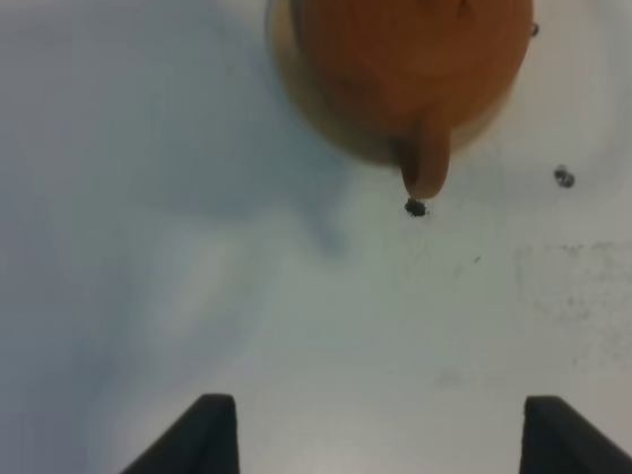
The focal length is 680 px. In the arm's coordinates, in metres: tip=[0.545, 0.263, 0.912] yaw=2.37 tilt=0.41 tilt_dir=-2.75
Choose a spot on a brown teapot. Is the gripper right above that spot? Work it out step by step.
Brown teapot: at (413, 55)
Where the gripper would land: (307, 310)
Offset right in the picture: about 0.032 m
Offset up in the picture: about 0.092 m
Picture right, in the arm's axes = (cos(yaw), sin(yaw)) = (cos(2.37), sin(2.37)) = (-0.717, 0.697)
Picture up, in the arm's axes = (-sin(yaw), cos(yaw)) = (-0.697, -0.717)
Move = offset right * picture right + offset up * picture up = 0.032 * (-0.717, 0.697) + 0.092 * (-0.697, -0.717) = (-0.087, -0.044) m
New position = tip + move = (0.545, 0.263) + (-0.087, -0.044) = (0.458, 0.219) m
Distance to move = sqrt((-0.087)^2 + (-0.044)^2) = 0.097 m
Lined up (within 0.02 m)? 0.097 >= 0.02, so no
